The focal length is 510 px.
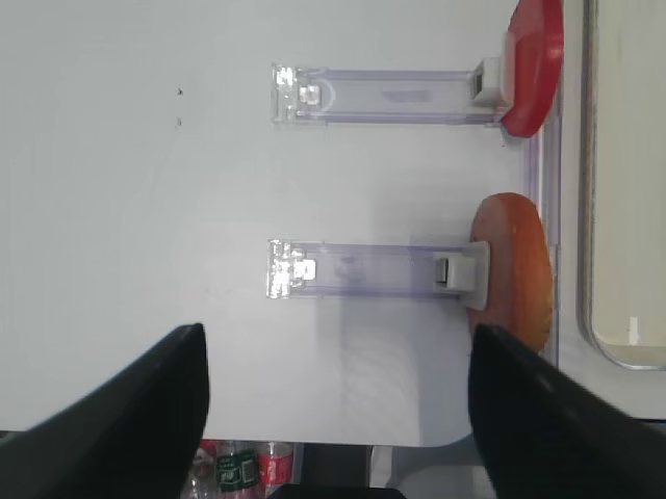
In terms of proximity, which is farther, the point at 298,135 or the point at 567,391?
the point at 298,135

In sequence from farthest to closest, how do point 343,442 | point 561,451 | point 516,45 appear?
point 343,442
point 516,45
point 561,451

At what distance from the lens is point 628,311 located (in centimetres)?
33.0

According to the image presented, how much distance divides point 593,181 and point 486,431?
271mm

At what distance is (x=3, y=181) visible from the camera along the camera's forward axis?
0.342 metres

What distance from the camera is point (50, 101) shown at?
342 millimetres

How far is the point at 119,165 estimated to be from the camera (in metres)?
0.340

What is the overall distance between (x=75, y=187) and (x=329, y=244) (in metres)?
0.172

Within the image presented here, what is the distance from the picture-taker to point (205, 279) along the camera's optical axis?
1.102ft

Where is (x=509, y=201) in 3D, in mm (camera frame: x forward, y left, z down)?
(257, -88, -13)

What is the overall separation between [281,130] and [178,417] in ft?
0.845

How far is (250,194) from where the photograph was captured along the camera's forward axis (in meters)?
0.337

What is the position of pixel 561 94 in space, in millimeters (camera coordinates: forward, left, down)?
(333, -147, -86)

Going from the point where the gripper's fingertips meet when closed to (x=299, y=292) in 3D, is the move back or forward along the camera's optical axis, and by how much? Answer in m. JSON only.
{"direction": "forward", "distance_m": 0.213}

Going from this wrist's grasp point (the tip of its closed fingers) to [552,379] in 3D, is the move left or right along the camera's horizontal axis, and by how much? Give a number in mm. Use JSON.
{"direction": "right", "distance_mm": 37}

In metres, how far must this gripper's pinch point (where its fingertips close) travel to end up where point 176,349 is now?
0.038

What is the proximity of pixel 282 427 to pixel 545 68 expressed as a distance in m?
0.262

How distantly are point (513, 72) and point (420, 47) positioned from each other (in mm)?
73

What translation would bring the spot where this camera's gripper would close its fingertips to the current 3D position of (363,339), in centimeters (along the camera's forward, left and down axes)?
(21.1, -1.8, 4.5)

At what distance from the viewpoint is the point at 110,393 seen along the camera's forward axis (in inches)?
3.36

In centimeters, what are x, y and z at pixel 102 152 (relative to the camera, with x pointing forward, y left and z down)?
(34.0, 15.4, -4.9)

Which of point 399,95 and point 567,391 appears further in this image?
point 399,95

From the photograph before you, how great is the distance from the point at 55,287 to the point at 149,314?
0.212 ft

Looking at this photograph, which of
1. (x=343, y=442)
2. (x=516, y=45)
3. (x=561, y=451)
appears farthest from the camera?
(x=343, y=442)

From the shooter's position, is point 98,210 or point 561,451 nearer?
point 561,451

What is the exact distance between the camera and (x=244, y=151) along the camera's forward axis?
338 millimetres

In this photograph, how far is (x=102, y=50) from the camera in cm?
34.2
